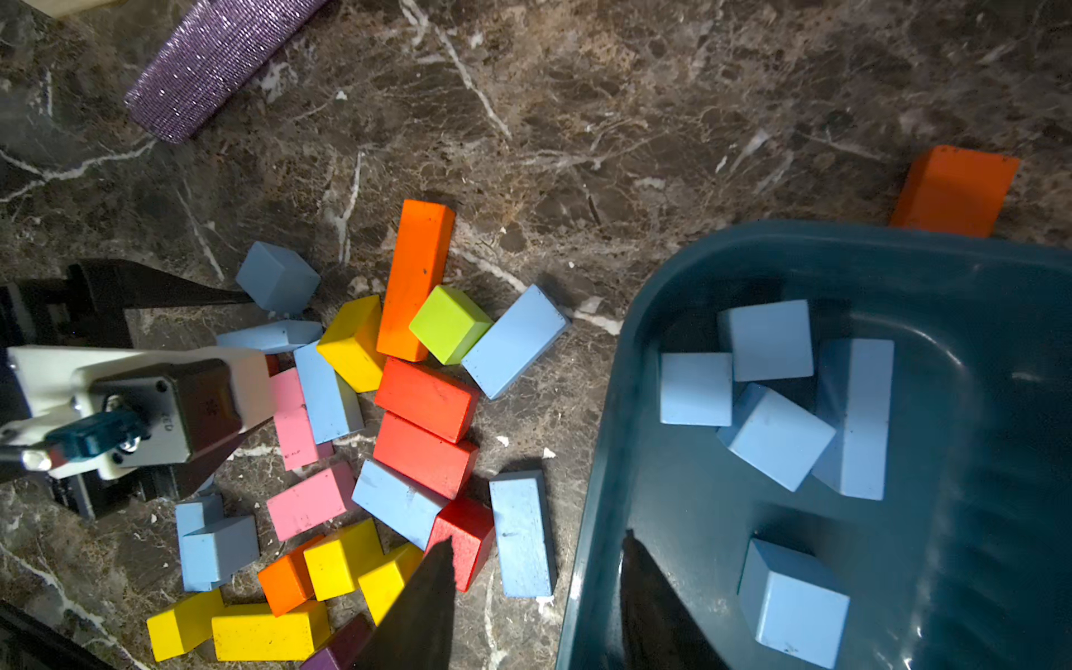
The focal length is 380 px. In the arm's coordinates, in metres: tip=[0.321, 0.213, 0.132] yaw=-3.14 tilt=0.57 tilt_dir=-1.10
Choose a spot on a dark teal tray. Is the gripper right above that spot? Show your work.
Dark teal tray: pixel (869, 241)
Going straight down, the gripper lands at: (594, 450)
Gap right in the image ≈ 0.097 m
Gap up in the image ≈ 0.084 m
Image right, in the arm's axes = (cos(yaw), sin(yaw)) = (cos(-3.14), sin(-3.14)) = (-1.000, -0.002)
Image up, in the arm's axes = (-sin(yaw), cos(yaw)) = (0.002, -1.000)
Move = gap right · image right + gap up · image up = 0.097 · (-1.000, -0.002) + 0.084 · (0.002, -1.000) = (-0.097, -0.084) m
Goal = tip + move = (0.321, 0.213) + (-0.097, -0.084) = (0.224, 0.129) m
Length of the move = √((-0.097)² + (-0.084)²) = 0.128 m
Lined up (within 0.02 m)? 0.128 ≥ 0.02, so no
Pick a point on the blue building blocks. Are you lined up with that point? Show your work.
Blue building blocks: pixel (774, 434)
Going straight down, the gripper lands at: (594, 450)
Gap right in the image ≈ 0.079 m
Gap up in the image ≈ 0.019 m
Image right, in the arm's axes = (cos(yaw), sin(yaw)) = (cos(-3.14), sin(-3.14)) = (-1.000, -0.002)
Image up, in the arm's axes = (-sin(yaw), cos(yaw)) = (0.002, -1.000)
Move = gap right · image right + gap up · image up = 0.079 · (-1.000, -0.002) + 0.019 · (0.002, -1.000) = (-0.079, -0.019) m
Goal = tip + move = (0.321, 0.213) + (-0.079, -0.019) = (0.242, 0.194) m
Length of the move = √((-0.079)² + (-0.019)²) = 0.081 m
Lined up (within 0.02 m)? 0.081 ≥ 0.02, so no
